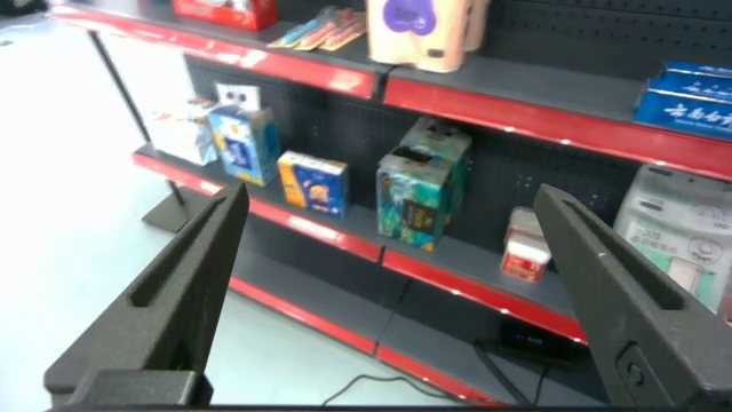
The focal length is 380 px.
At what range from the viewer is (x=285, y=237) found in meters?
1.30

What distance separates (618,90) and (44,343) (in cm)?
157.1

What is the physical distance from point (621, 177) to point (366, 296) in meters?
0.71

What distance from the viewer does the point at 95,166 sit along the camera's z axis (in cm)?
176.8

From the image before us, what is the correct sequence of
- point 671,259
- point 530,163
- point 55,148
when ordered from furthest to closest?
point 55,148
point 530,163
point 671,259

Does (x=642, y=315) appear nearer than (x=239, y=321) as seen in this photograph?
Yes

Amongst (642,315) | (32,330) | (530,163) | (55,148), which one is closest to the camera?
(642,315)

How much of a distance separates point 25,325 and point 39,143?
1.18 m

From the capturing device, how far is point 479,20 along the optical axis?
0.60 meters

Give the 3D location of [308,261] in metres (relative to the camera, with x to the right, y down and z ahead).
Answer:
(-0.180, 0.163, 1.224)

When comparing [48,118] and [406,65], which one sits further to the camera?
[48,118]

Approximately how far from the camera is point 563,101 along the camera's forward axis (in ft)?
1.65

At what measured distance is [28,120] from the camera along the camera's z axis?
207.7 centimetres

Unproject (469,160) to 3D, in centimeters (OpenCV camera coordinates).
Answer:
(23.7, -11.3, 84.4)

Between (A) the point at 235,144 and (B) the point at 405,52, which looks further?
(A) the point at 235,144

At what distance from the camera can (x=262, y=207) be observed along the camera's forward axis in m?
0.94

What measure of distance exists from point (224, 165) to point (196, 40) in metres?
0.35

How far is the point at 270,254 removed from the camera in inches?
49.04

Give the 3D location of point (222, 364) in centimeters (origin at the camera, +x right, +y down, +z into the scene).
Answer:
(-41.4, 44.9, 110.2)

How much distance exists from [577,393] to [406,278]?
52.7cm

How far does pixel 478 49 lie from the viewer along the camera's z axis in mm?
640

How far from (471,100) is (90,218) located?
1.61 meters

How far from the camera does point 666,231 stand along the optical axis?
0.70 metres
